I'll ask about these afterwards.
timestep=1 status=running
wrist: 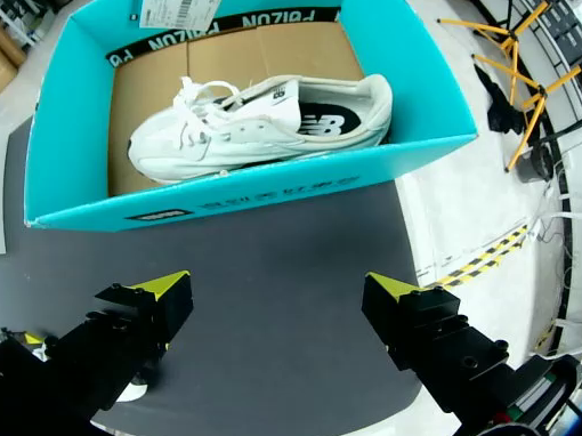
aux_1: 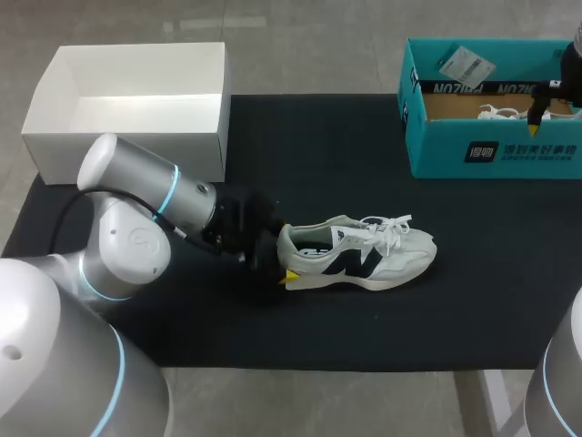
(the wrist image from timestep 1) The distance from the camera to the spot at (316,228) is 28.9 cm.
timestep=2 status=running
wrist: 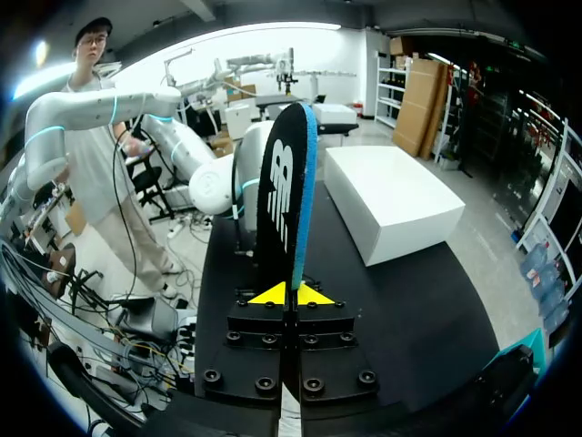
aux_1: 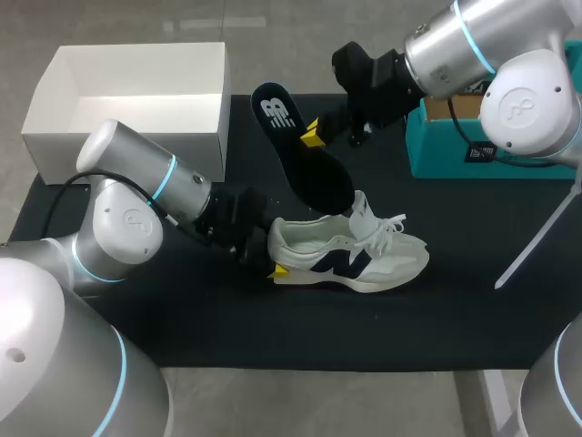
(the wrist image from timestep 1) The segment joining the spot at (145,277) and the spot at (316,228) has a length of 23.3 cm.
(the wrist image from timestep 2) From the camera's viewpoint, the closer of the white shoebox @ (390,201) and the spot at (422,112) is the white shoebox @ (390,201).
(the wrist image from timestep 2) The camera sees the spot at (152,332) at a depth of 64.8 cm.
